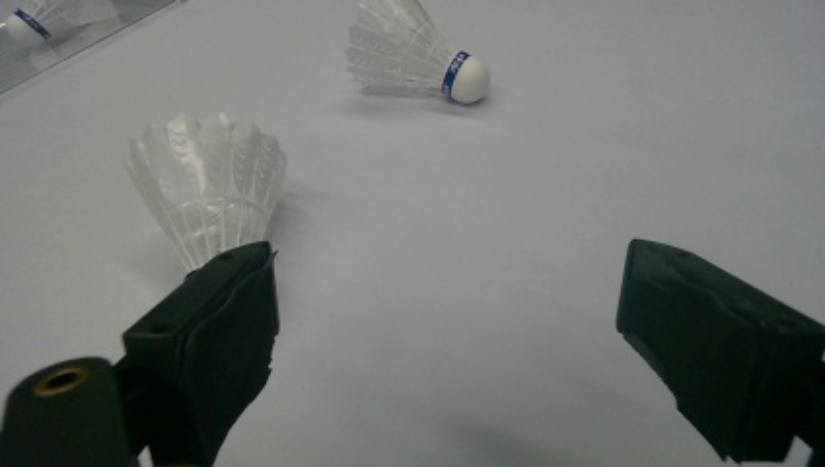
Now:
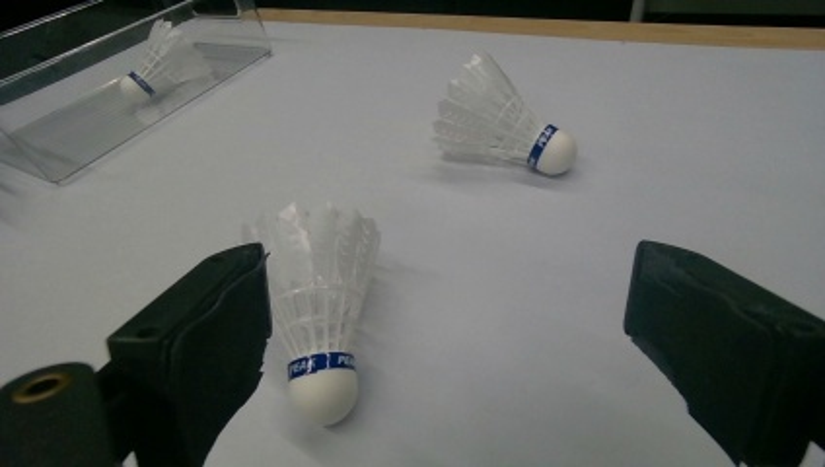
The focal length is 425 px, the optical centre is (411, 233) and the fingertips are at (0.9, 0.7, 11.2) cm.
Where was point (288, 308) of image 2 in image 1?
[180, 221]
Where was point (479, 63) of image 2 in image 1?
out of view
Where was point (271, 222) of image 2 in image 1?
[158, 134]
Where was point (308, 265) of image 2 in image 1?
[200, 177]
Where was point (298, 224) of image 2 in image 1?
[188, 135]
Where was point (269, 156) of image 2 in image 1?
[178, 96]
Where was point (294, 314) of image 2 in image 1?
[187, 227]
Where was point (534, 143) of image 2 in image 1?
[446, 69]
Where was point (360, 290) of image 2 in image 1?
[263, 207]
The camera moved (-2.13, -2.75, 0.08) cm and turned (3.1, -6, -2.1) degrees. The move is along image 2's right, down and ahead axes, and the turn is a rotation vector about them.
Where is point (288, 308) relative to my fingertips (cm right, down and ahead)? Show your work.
Match in image 1: (180, 221)
Lens distortion: small
Corrected for the turn = (180, 221) rotated by (-3.1, 6, 2.1) degrees = (235, 237)
Shift in y = 237 - 308 = -71 px
Pixels from centre = 237 - 233 = 4 px
Depth = (focal length * move down - pixels from centre * move ahead) / shift = (425 * (-2.75) - 4 * 0.08) / (-71) = (-1168.75 - 0.32) / (-71) = -1169.07 / (-71) = 16.5 cm
Right of the camera = (x - centre x) * depth / focal length = (288 - 411) * 16.5 / 425 = -4.8 cm
Down from the camera = (y - centre y) * depth / focal length = (308 - 233) * 16.5 / 425 = 2.9 cm
Offset = (right, down, depth) - fingertips = (-4.8, 2.9, 16.5) - (0.9, 0.7, 11.2) = (-5.7, 2.2, 5.3) cm
Between the fingers? no
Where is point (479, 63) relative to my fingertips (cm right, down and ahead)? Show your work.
Match in image 1: out of view, so can't triangulate
Depth by eye: about 24.2 cm
Right of the camera = (x - centre x) * depth / focal length = (479 - 411) * 24.2 / 425 = 3.9 cm
Down from the camera = (y - centre y) * depth / focal length = (63 - 233) * 24.2 / 425 = -9.7 cm
Offset = (right, down, depth) - fingertips = (3.9, -9.7, 24.2) - (0.9, 0.7, 11.2) = (3.0, -10.4, 13.0) cm
Between the fingers? no
